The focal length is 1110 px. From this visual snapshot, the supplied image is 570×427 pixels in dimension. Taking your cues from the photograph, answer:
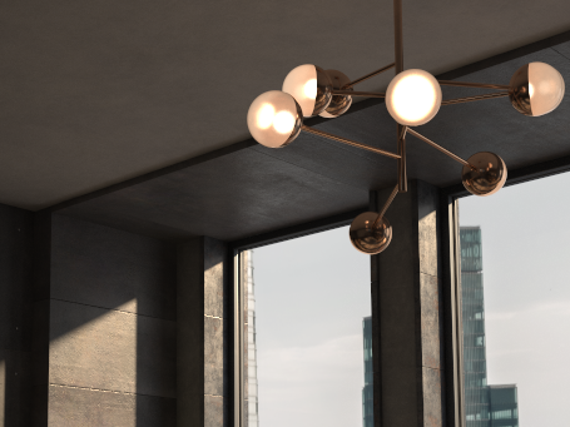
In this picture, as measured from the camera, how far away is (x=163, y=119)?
624cm

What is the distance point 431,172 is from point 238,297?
2.05 m

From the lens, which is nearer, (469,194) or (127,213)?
(469,194)

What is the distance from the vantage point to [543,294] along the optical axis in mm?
6721

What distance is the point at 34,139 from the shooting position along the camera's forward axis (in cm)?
650

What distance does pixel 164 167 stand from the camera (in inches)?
276

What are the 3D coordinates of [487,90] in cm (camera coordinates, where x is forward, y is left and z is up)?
(583, -102, 61)

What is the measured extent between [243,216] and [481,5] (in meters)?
3.19

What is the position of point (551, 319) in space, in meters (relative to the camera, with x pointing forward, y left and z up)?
(6.64, -1.59, -0.64)

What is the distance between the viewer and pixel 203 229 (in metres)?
8.21

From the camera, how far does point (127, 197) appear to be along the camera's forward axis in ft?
24.3

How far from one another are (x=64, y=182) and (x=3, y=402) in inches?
60.5

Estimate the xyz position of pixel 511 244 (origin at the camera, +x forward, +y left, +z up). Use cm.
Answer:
(694, -139, -20)

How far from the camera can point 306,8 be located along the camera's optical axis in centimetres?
503

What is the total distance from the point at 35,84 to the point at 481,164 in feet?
7.69

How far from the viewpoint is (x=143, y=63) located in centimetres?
554

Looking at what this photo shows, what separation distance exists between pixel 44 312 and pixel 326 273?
78.4 inches

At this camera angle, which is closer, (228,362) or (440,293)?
(440,293)

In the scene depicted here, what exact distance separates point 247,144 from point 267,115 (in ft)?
9.13

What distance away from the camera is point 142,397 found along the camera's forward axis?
7993mm

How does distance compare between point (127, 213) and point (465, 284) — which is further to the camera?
point (127, 213)

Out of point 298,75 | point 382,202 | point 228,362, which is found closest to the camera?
point 298,75

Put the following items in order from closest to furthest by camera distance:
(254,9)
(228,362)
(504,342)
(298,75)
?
(298,75) < (254,9) < (504,342) < (228,362)
